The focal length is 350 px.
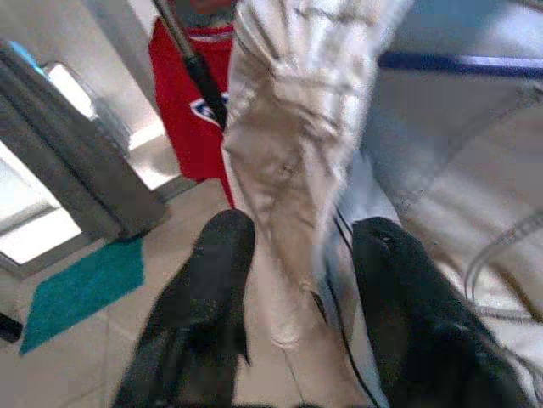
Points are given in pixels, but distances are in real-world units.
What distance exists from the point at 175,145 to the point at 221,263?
0.71m

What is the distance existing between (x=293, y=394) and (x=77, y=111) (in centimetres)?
108.4

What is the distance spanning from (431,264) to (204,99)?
20.55 inches

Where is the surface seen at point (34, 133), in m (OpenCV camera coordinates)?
(-0.753, -0.223, 1.077)

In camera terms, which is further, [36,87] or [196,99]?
[36,87]

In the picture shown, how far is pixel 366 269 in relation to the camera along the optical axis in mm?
87

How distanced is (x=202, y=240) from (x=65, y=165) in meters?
1.27

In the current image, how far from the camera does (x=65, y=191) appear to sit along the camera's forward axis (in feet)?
3.85

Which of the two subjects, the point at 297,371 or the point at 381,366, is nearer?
the point at 381,366

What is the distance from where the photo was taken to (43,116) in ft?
3.48

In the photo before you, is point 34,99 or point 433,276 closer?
point 433,276

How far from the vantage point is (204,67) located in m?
0.51

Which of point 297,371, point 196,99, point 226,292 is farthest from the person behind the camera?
point 297,371

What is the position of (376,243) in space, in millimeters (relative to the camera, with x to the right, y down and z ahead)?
(24, 9, 82)

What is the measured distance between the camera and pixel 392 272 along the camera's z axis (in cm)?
7.2

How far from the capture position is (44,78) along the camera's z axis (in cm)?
104.9

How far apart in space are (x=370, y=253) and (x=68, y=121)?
1.25m

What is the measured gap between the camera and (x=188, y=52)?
1.606 feet

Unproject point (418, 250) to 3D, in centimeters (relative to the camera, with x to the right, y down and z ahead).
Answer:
(3.2, 1.0, 7.7)

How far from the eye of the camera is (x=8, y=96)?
1.03 m

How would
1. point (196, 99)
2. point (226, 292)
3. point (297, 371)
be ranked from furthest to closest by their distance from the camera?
point (297, 371)
point (196, 99)
point (226, 292)

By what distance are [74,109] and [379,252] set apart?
127.1 cm

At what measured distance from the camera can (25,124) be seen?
105.9 centimetres
